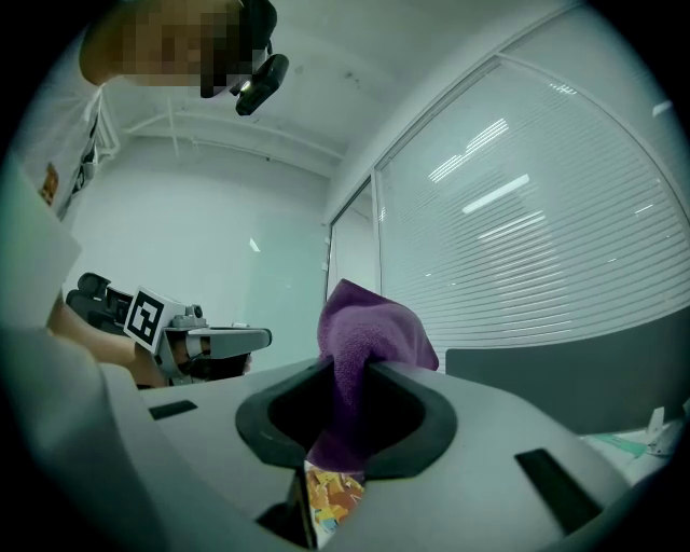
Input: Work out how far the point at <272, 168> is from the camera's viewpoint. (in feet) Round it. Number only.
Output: 6
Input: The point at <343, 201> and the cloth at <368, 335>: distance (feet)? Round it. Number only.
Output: 6
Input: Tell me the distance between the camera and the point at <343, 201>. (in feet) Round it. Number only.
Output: 5
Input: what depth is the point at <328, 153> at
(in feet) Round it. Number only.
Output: 7
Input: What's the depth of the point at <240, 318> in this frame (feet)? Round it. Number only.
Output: 5
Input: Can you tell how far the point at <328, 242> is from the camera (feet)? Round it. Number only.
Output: 6
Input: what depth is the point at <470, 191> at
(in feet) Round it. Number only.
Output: 2
